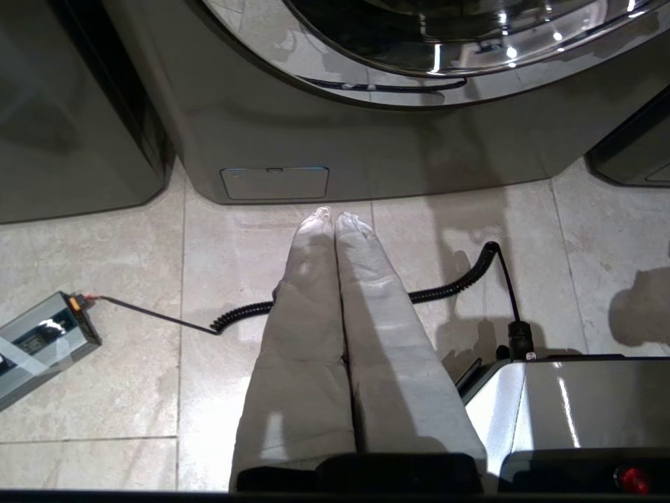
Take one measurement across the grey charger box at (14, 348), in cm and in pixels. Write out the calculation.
Actual span ≈ 10.6 cm
Edges: (1, 327), (38, 385)
Span in pixels = √((38 − 1)² + (385 − 327)²) = 69 px
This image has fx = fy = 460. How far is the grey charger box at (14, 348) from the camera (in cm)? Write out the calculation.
Distance from the camera = focal length × actual span ÷ span in pixels = 460 × 10.6 ÷ 69 = 70.7 cm
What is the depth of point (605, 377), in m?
0.485
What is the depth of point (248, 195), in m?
0.750
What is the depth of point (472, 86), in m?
0.488
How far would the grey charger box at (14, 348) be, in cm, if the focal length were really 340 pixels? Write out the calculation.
Distance from the camera = focal length × actual span ÷ span in pixels = 340 × 10.6 ÷ 69 = 52.2 cm
